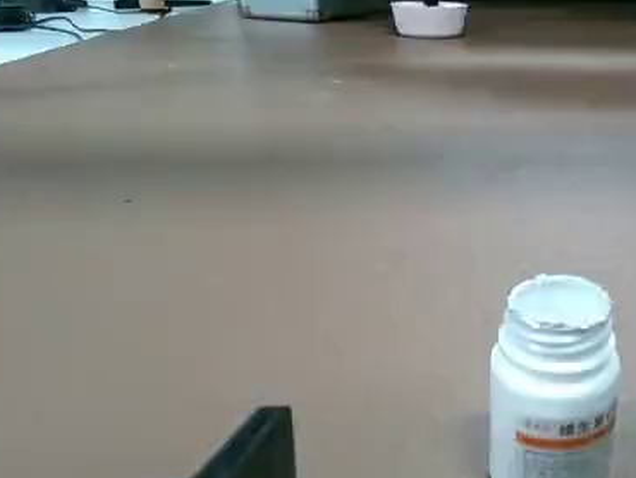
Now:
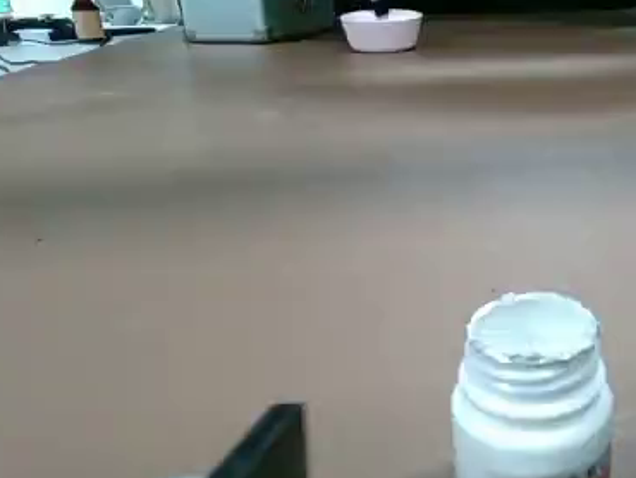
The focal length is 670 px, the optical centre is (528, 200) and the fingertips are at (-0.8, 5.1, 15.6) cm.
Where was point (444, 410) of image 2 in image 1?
[478, 370]
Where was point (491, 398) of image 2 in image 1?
[523, 355]
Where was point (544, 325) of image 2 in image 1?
[568, 301]
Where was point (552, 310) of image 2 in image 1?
[576, 290]
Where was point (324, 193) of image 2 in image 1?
[372, 173]
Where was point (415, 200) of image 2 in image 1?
[455, 185]
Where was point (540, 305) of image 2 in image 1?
[567, 286]
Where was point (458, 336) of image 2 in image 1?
[495, 308]
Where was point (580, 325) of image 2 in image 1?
[598, 303]
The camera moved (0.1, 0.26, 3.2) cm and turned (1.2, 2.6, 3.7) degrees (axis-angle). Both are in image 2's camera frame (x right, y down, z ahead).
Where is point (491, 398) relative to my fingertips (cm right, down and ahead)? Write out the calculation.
Same point in image 1: (523, 355)
Lens distortion: small
Corrected for the turn = (523, 355) rotated by (-1.2, -2.6, -3.7) degrees = (503, 371)
Parallax in y = 371 - 398 = -27 px
Pixels from centre = 371 - 200 = 171 px
Depth = (focal length * move down - pixels from centre * move ahead) / parallax = (670 * 0.26 - 171 * 3.2) / (-27) = (174.2 - 547.2) / (-27) = -373 / (-27) = 13.8 cm
Right of the camera = (x - centre x) * depth / focal length = (491 - 528) * 13.8 / 670 = -0.8 cm
Down from the camera = (y - centre y) * depth / focal length = (398 - 200) * 13.8 / 670 = 4.1 cm
Offset = (right, down, depth) - fingertips = (-0.8, 4.1, 13.8) - (-0.8, 5.1, 15.6) = (0.0, -1.0, -1.8) cm
Is that point where the fingertips would close? maybe
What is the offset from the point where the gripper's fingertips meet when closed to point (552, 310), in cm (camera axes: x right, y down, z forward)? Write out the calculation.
Same point in image 1: (576, 290)
Lens distortion: small
Corrected for the turn = (576, 290) rotated by (-1.2, -2.6, -3.7) degrees = (552, 302)
Parallax in y = 302 - 310 = -8 px, too small to triangulate
Depth ~ 14.1 cm
Right of the camera = (x - centre x) * depth / focal length = (552 - 528) * 14.1 / 670 = 0.5 cm
Down from the camera = (y - centre y) * depth / focal length = (310 - 200) * 14.1 / 670 = 2.3 cm
Offset = (right, down, depth) - fingertips = (0.5, 2.3, 14.1) - (-0.8, 5.1, 15.6) = (1.3, -2.8, -1.5) cm
Is that point where the fingertips would close? no
